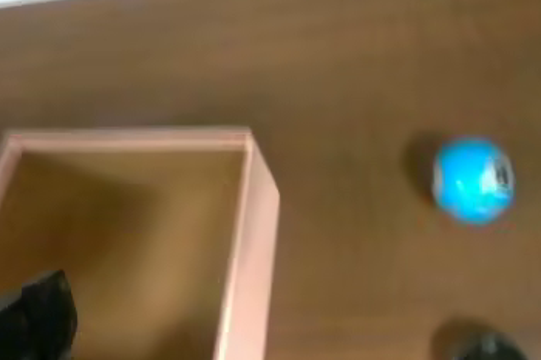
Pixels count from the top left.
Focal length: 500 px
Is it true that the part of the box seen at column 135, row 207 is anywhere but the left half of the image?
no
With the gripper at the image centre, which of its sides is less likely to bump the box seen at column 135, row 207, right or left?
right
